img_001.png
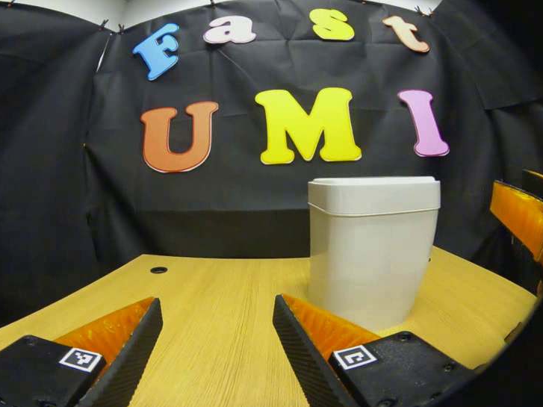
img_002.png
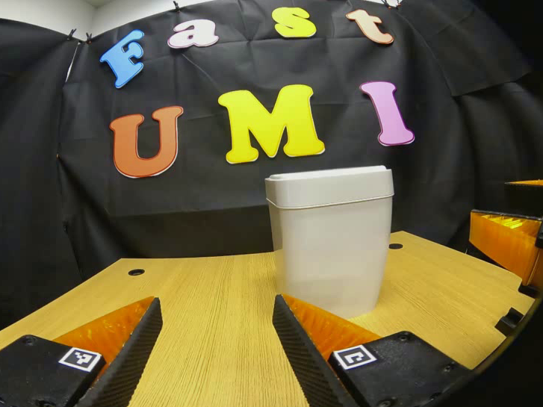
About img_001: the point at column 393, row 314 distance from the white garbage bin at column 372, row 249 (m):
0.149
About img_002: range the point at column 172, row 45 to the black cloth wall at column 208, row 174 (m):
0.667
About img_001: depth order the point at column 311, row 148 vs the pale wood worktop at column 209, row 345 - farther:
point at column 311, row 148
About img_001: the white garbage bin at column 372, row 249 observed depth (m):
0.293
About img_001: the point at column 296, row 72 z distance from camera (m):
0.768
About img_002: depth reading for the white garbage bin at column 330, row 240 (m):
0.318
